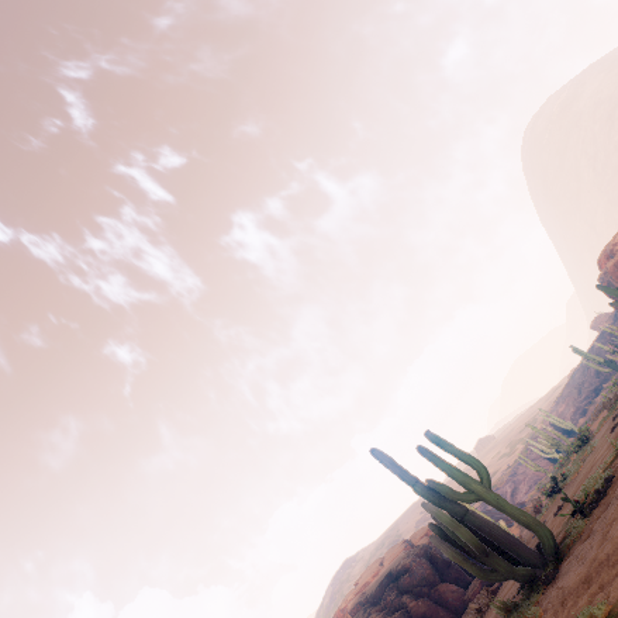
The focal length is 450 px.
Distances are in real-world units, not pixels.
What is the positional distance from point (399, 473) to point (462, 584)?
12034mm

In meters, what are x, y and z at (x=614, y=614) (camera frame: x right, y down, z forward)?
(2.43, 2.48, 3.66)

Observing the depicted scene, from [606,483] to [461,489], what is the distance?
245ft

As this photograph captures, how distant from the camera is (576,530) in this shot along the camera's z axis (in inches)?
313

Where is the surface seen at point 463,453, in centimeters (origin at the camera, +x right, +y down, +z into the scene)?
(313, 304, 936)

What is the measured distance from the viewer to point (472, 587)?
54.1 ft

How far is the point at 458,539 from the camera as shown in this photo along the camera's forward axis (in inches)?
335

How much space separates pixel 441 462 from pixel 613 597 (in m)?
5.49

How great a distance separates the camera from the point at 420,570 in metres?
18.1

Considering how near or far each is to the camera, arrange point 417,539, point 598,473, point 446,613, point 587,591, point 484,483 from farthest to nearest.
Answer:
point 417,539 → point 446,613 → point 598,473 → point 484,483 → point 587,591

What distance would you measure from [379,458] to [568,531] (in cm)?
383

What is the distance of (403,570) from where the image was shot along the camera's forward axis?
1875 centimetres

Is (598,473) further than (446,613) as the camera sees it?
No

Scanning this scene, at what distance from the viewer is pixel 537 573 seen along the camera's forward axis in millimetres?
8070

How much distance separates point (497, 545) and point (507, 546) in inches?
8.5

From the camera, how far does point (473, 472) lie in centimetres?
8022

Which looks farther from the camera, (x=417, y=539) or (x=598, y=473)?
(x=417, y=539)

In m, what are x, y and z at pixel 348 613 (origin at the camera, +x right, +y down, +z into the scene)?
(1.89, 15.11, 21.25)

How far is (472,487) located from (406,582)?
481 inches

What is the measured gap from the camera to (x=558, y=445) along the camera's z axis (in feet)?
125

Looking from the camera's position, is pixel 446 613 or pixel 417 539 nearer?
pixel 446 613

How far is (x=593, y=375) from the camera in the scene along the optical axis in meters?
64.8

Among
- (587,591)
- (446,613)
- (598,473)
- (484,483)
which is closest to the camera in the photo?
(587,591)
